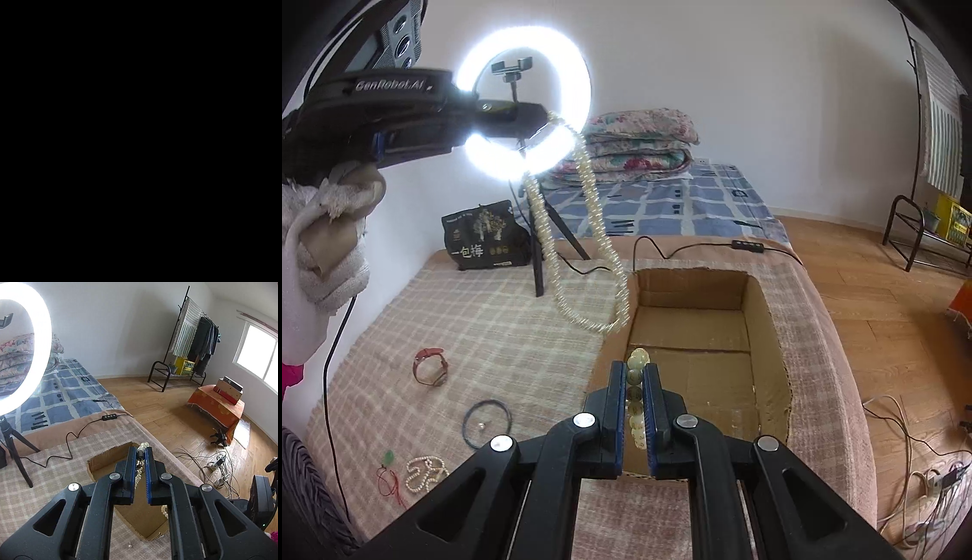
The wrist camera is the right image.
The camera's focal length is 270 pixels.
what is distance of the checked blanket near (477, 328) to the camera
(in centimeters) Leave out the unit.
40.3

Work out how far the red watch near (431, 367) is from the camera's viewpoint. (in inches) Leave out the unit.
13.3

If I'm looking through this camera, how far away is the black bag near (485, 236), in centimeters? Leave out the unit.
52.9

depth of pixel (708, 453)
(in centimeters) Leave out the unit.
6.1

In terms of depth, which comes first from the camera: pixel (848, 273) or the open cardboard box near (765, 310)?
open cardboard box near (765, 310)

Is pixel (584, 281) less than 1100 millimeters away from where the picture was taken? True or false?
true

